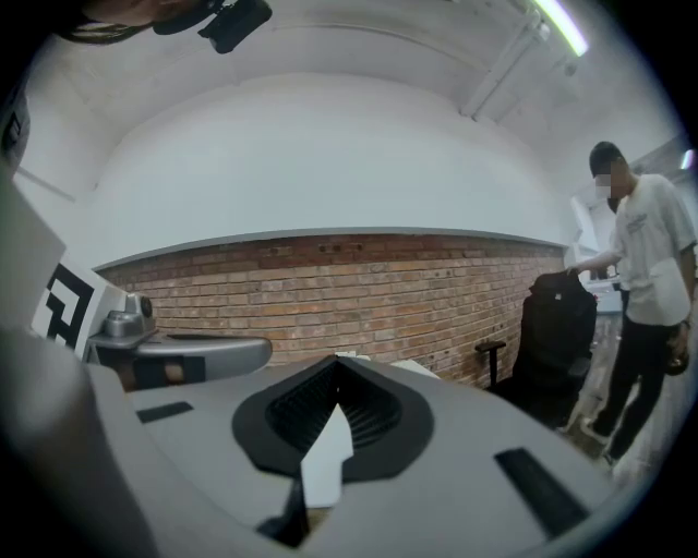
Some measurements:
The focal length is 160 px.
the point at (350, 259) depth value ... 81.9 centimeters
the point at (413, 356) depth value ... 79.3 centimeters
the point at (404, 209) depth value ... 74.0 centimeters
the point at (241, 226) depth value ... 64.2 centimeters
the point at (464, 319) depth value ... 85.1 centimeters
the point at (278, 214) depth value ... 66.6 centimeters
